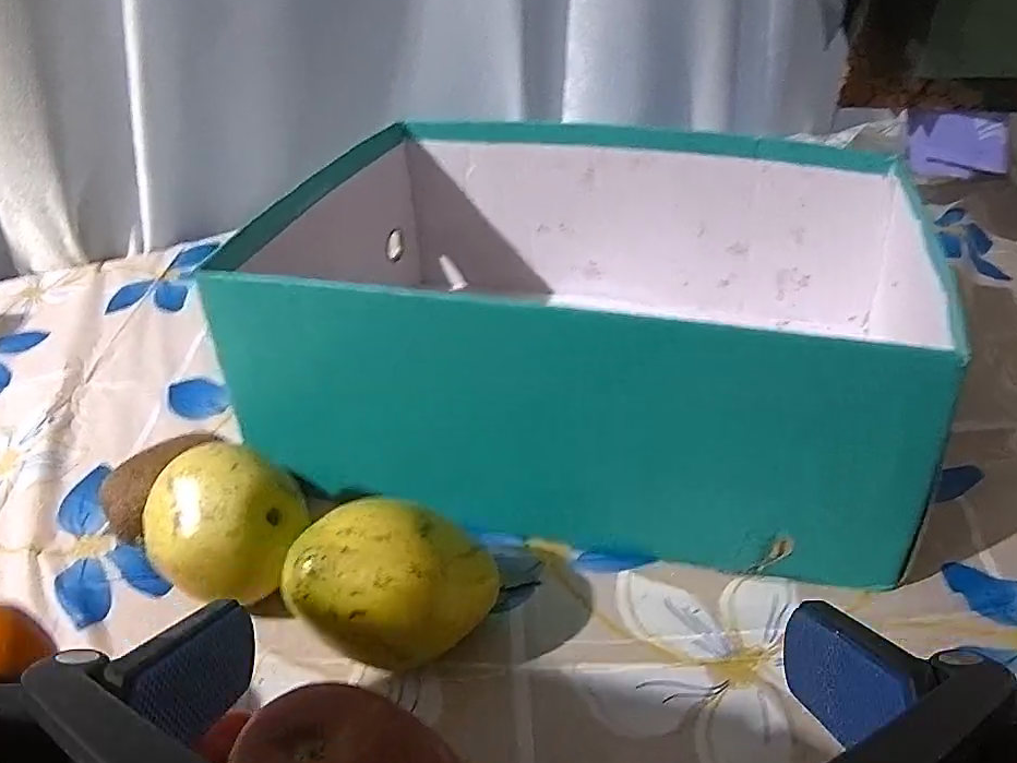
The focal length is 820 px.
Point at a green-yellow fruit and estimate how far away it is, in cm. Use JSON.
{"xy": [393, 582], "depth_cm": 24.9}
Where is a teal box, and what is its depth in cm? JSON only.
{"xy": [671, 345], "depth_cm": 25.6}
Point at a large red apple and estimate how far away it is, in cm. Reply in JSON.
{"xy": [332, 754], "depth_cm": 19.4}
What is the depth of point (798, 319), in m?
0.456
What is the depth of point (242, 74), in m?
0.552
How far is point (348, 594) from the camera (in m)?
0.248
